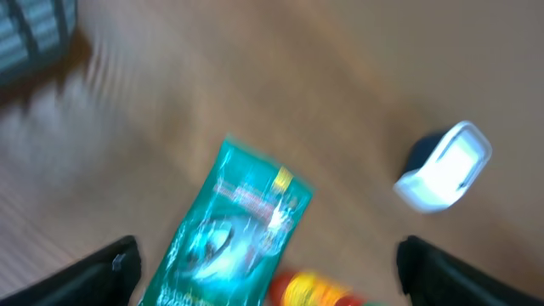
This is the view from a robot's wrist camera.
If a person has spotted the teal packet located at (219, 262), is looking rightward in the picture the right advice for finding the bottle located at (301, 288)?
Yes.

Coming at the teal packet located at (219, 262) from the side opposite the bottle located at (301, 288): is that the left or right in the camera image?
Left.

